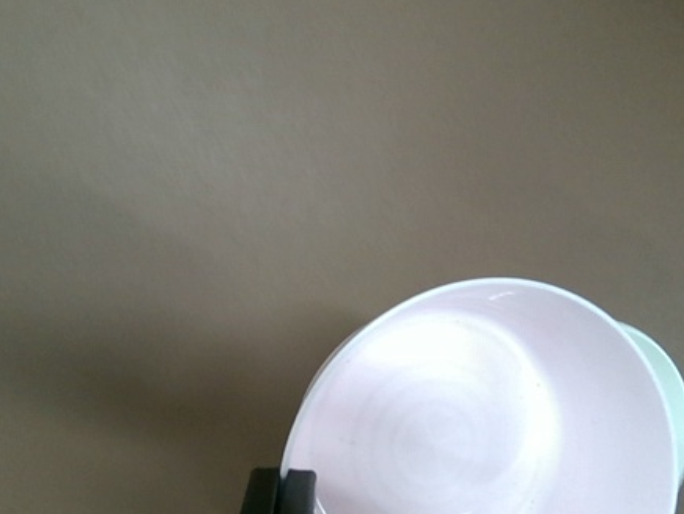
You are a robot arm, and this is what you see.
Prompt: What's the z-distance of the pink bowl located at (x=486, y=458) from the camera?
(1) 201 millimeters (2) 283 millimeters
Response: (1) 201 millimeters

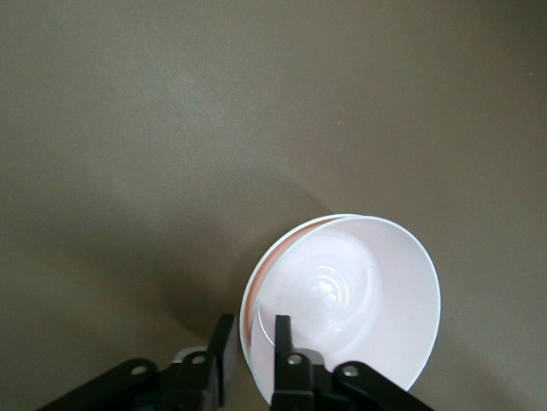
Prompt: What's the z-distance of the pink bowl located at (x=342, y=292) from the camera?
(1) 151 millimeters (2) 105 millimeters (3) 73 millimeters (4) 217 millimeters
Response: (4) 217 millimeters

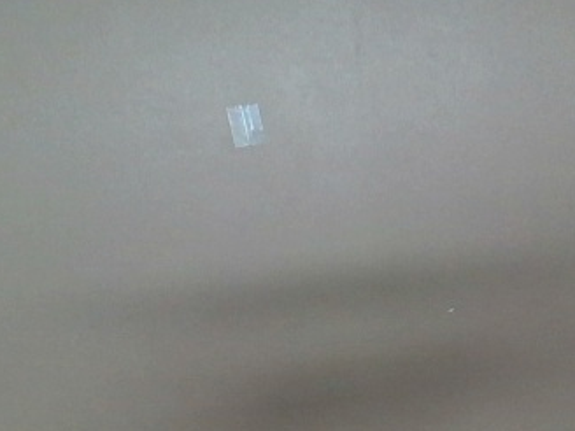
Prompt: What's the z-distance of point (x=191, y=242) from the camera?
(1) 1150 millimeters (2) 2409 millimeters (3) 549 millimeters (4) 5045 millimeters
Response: (3) 549 millimeters

